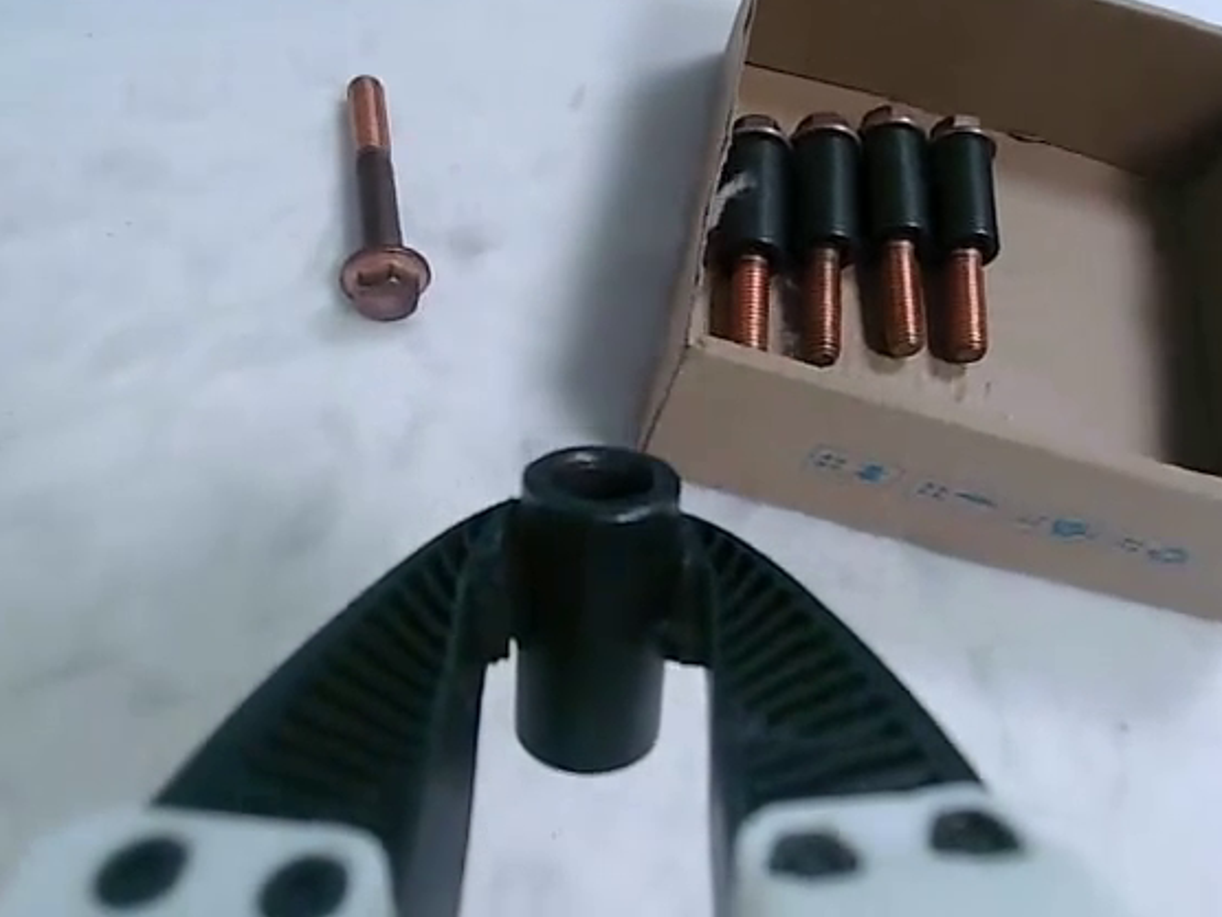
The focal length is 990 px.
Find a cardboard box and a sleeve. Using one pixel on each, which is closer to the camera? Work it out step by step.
Cardboard box: pixel (959, 502), depth ≈ 20.7 cm
Sleeve: pixel (590, 634), depth ≈ 12.3 cm
Compare the depths: 12.3 < 20.7
Answer: sleeve
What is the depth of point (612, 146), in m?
0.279
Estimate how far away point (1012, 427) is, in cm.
18.7
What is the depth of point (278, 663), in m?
0.191
